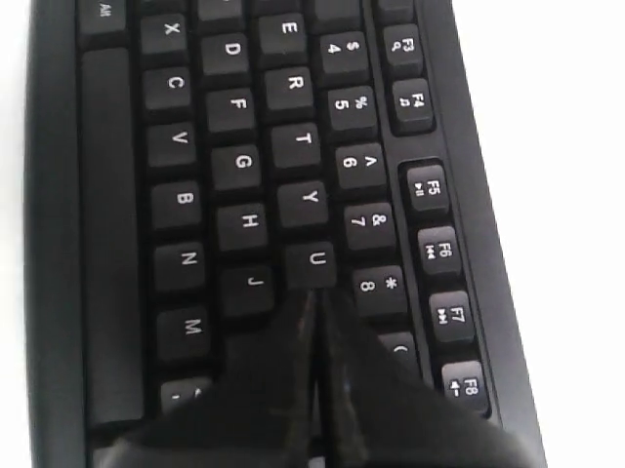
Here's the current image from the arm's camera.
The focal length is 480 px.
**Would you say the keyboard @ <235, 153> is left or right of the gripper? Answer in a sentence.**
Pretty sure it's left.

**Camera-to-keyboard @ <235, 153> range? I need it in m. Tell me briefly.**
Looks like 0.148 m.

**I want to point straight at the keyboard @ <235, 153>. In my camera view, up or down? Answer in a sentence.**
Move the hand up.

